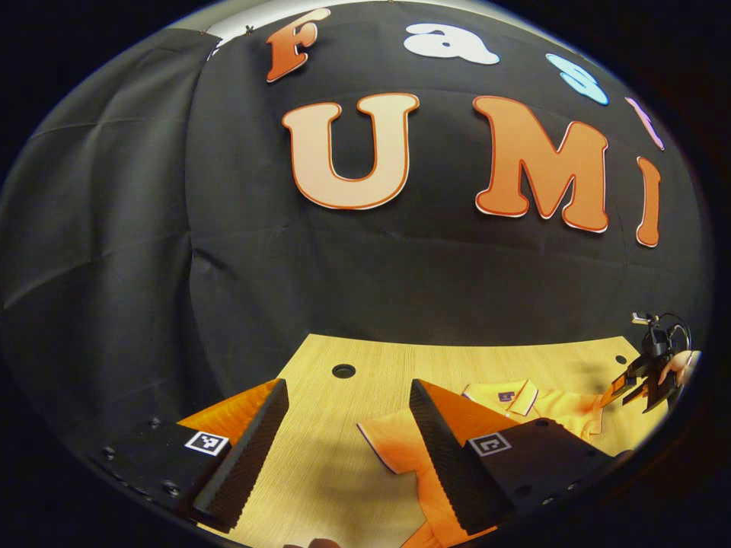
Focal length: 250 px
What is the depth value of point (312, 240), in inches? 23.6 in.
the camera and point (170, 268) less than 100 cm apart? Yep.
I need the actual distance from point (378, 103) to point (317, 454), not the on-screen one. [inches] 30.9 in.
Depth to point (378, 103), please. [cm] 41.6 cm.
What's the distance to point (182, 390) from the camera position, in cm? 48.0 cm.
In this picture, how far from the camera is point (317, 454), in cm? 28.8 cm.
